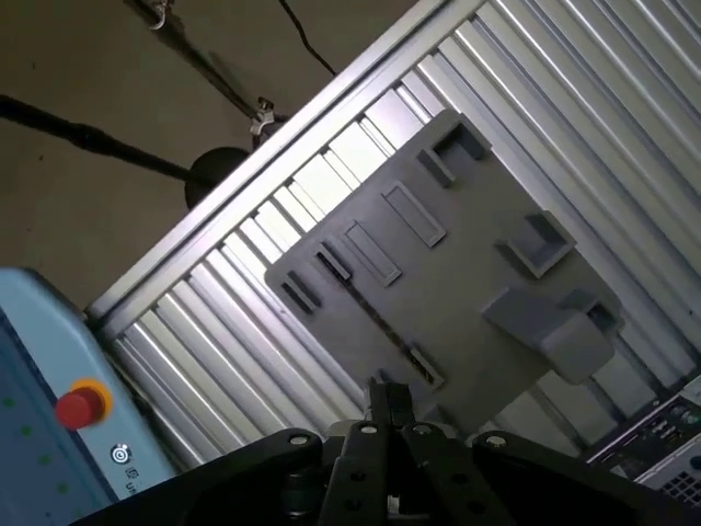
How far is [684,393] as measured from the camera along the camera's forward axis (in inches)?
13.45

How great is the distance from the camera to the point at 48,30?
1152 mm

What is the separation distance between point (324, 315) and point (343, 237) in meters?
0.07

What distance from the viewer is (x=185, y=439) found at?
380 mm

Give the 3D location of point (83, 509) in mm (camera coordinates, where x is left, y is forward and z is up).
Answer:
(221, 354, -200)

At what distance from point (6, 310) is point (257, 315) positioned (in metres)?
0.20

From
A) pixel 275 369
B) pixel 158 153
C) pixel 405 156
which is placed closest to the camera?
pixel 405 156

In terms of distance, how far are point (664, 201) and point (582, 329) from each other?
0.21 meters

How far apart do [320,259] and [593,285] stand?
22.1cm

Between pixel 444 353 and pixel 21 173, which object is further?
pixel 21 173

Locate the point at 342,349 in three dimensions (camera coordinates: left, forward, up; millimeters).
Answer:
(7, 360, -68)

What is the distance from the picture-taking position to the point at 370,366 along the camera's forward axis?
1.180ft

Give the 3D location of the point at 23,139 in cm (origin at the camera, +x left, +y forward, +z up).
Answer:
(89.1, 116.4, 34.8)

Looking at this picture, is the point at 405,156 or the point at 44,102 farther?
the point at 44,102

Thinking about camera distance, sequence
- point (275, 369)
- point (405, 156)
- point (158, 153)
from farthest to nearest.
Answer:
point (158, 153)
point (275, 369)
point (405, 156)

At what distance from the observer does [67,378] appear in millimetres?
338

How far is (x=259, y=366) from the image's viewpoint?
1.222 feet

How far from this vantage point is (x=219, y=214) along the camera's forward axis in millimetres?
368

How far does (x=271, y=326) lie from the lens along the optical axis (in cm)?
37.0

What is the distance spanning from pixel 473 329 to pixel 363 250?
11.1 centimetres

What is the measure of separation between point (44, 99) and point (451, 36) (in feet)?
4.12

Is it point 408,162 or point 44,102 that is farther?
point 44,102

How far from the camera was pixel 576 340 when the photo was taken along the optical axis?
0.704 ft
